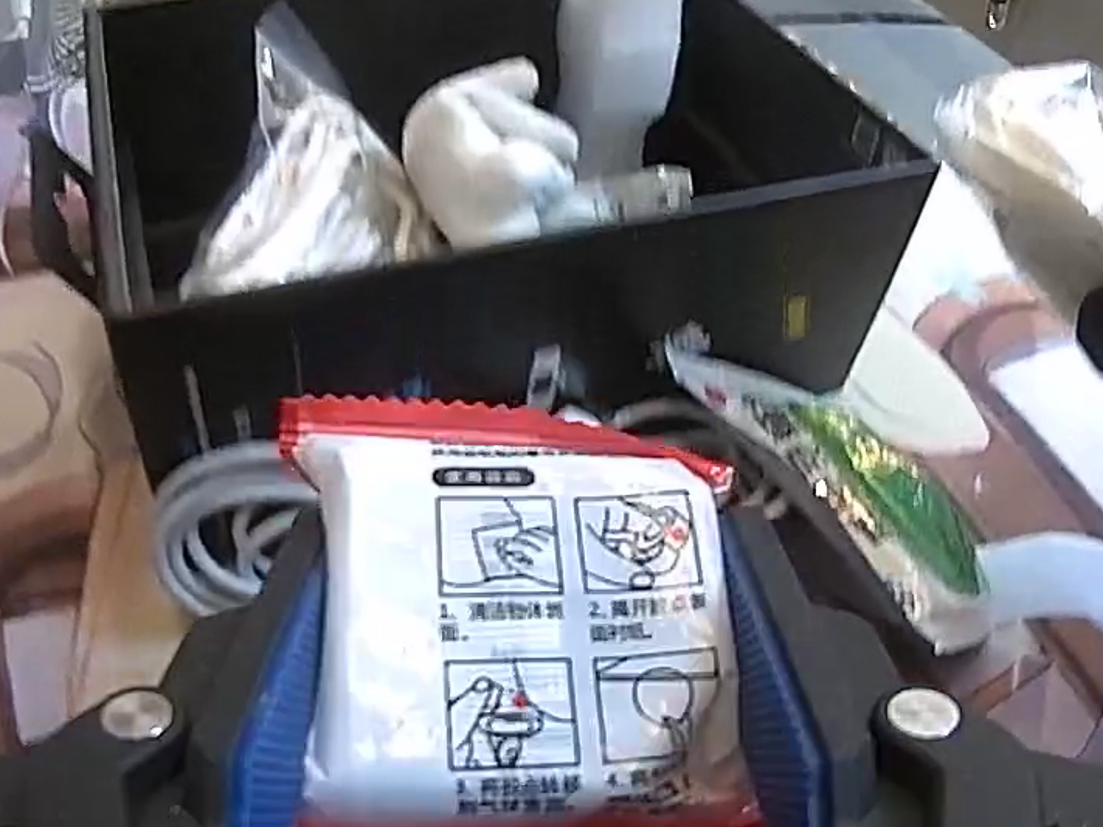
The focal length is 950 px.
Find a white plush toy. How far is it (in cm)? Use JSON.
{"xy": [494, 154], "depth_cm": 22.6}
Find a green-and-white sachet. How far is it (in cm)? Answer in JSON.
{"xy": [867, 512], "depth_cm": 17.6}
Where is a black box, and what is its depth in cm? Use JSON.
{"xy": [477, 294], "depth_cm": 16.7}
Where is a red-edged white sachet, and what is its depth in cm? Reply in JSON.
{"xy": [531, 621], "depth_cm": 10.3}
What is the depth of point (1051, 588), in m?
0.205
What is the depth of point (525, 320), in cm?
17.7
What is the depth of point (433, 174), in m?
0.233
